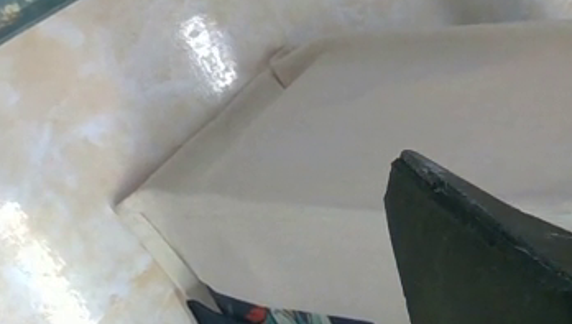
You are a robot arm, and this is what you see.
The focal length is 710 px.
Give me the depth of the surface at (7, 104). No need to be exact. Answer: 37 cm.
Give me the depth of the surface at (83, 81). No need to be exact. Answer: 38 cm.
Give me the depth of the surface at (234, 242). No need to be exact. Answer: 33 cm.
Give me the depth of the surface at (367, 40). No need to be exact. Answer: 39 cm.
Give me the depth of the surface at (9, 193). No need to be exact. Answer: 37 cm.
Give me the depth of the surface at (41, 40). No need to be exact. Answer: 37 cm.
